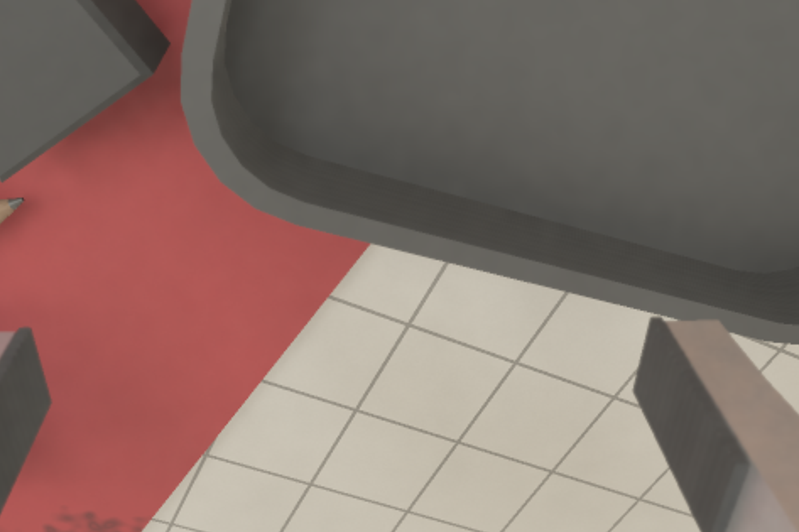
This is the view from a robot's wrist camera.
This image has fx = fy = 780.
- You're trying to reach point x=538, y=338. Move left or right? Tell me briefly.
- To bring the tool in line with point x=538, y=338, nudge it right.
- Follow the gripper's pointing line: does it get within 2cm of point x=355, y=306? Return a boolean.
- False
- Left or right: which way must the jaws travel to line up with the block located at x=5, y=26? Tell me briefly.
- For alignment with the block located at x=5, y=26, the direction of travel is left.
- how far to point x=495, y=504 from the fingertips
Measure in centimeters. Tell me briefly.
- Distance from the claw tips to point x=495, y=504 is estimated at 15.1cm.
